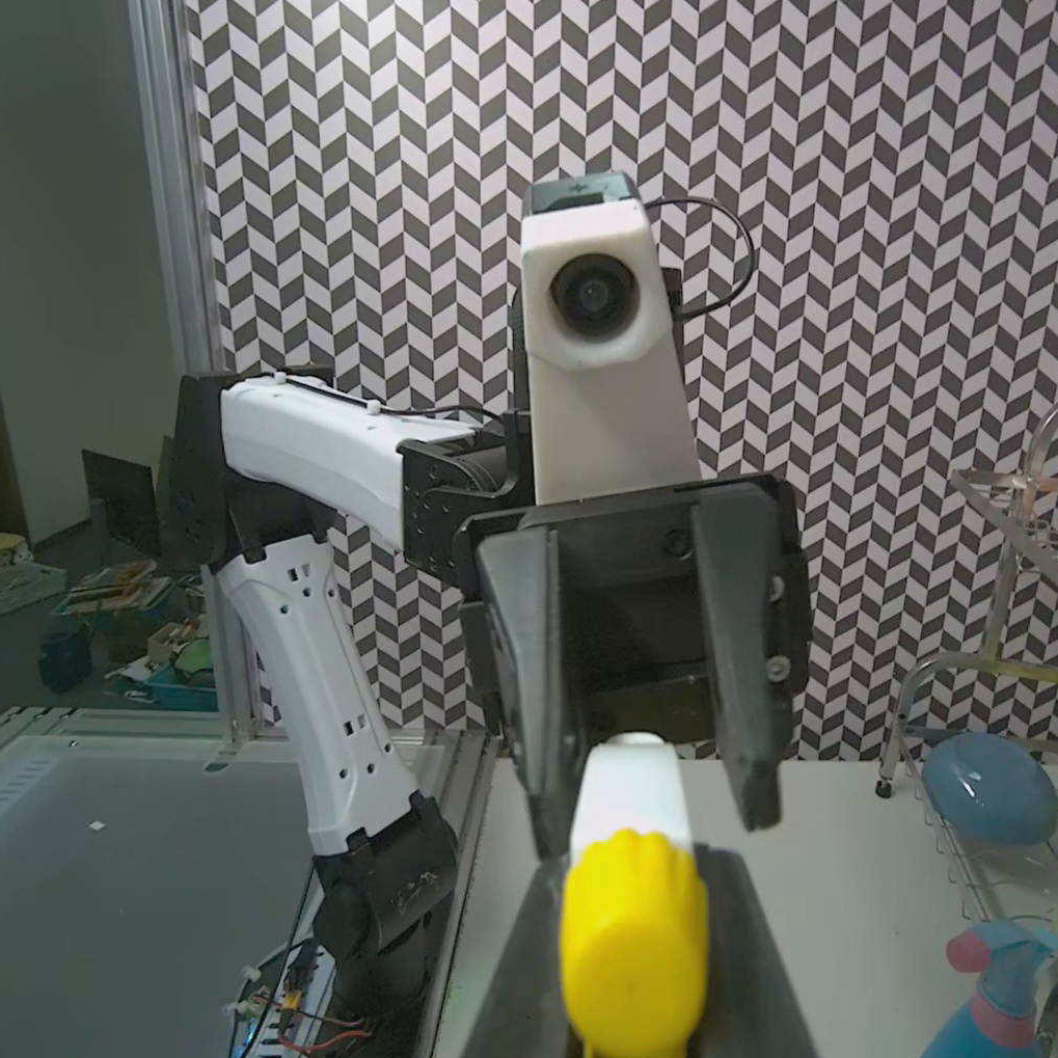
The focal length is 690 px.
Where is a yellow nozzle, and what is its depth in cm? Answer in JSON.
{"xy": [633, 934], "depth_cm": 6.2}
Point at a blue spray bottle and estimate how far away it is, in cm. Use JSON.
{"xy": [980, 1022], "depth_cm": 36.0}
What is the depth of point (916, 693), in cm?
72.7
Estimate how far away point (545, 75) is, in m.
0.629
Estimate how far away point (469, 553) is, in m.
0.200
